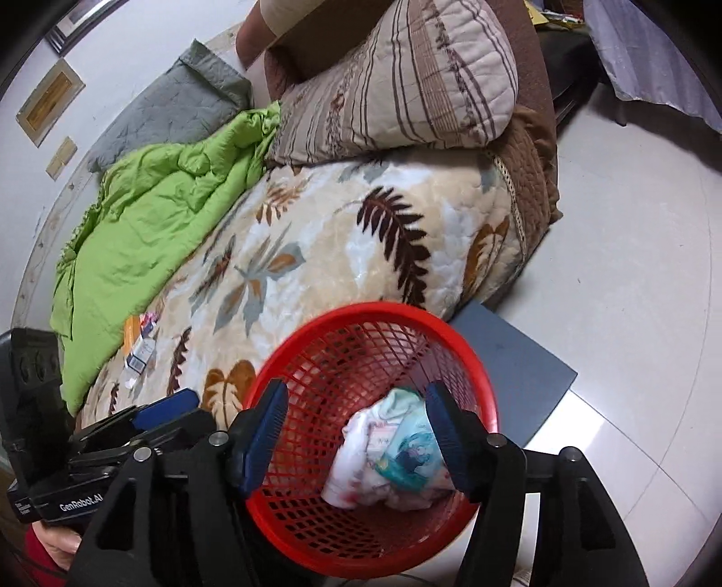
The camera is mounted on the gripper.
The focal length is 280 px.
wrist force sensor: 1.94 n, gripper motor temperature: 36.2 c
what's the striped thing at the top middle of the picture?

it's a striped pillow or cushion.

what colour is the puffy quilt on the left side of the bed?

bright green

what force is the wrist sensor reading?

the wrist force sensor reads 1.94 n.

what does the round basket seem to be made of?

plastic

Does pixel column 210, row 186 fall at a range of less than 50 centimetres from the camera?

No

